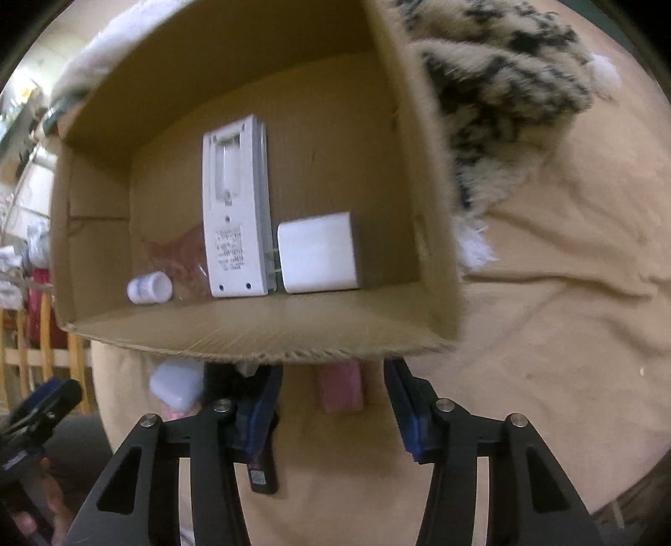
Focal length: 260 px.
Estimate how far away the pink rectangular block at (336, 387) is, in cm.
14.8
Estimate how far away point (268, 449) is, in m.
0.147
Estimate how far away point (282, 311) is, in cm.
11.3
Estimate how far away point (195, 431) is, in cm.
6.2
